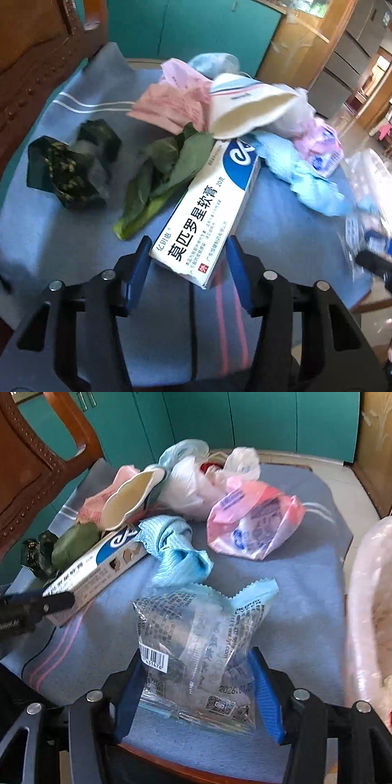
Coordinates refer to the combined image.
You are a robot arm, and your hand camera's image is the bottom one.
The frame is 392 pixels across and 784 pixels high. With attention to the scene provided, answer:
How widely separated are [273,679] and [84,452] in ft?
1.504

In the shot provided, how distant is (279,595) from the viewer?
16.9 centimetres

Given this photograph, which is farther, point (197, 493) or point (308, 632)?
point (197, 493)

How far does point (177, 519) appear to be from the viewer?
0.695 ft

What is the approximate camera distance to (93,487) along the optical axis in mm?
357

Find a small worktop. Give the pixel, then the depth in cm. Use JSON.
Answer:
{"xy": [310, 587], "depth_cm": 16.6}

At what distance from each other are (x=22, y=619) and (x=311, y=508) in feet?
1.003

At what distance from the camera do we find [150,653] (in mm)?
112

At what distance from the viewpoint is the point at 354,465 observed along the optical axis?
41.34 inches

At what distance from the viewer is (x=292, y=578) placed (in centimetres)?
17.6

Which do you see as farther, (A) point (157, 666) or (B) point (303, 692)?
(A) point (157, 666)

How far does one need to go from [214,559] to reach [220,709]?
13.6 cm

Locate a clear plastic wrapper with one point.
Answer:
(199,651)

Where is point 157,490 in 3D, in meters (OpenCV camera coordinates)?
(-0.041, -0.102, 0.215)

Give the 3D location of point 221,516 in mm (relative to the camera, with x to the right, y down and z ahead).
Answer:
(22, -64, 189)

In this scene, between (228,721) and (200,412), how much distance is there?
5.227 ft

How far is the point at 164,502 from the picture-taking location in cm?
22.1

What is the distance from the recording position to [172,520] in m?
0.208

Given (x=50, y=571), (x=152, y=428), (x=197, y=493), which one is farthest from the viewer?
(x=152, y=428)
